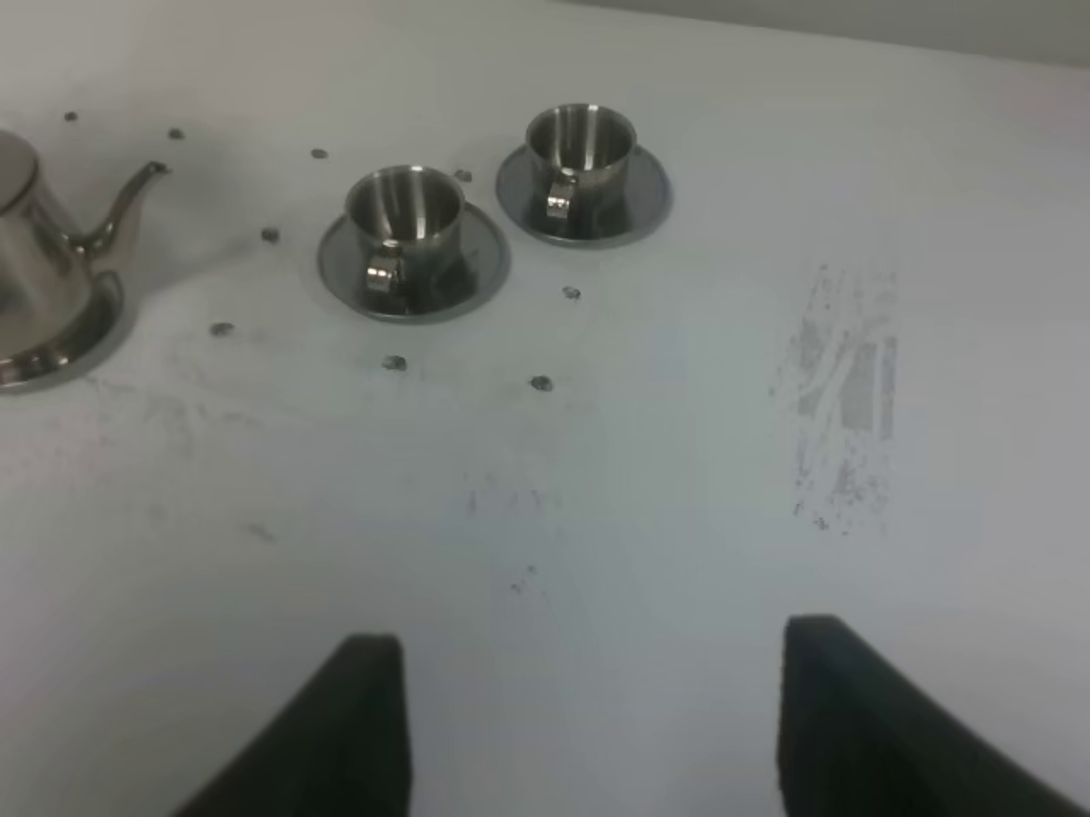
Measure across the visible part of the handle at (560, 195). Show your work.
Real size ~ 2.2 cm
Edge pixels: (555, 218), (565, 176)
Size in the image = sqrt((565 - 555)**2 + (218 - 176)**2) = 43 px
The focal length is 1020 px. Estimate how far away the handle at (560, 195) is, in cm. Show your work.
Depth = focal length * real size / size in the image = 1020 * 2.2 / 43 = 52.2 cm
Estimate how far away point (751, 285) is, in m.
0.519
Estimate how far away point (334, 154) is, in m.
0.588
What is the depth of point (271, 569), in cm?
40.9
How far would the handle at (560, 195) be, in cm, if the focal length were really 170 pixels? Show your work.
Depth = focal length * real size / size in the image = 170 * 2.2 / 43 = 8.7 cm
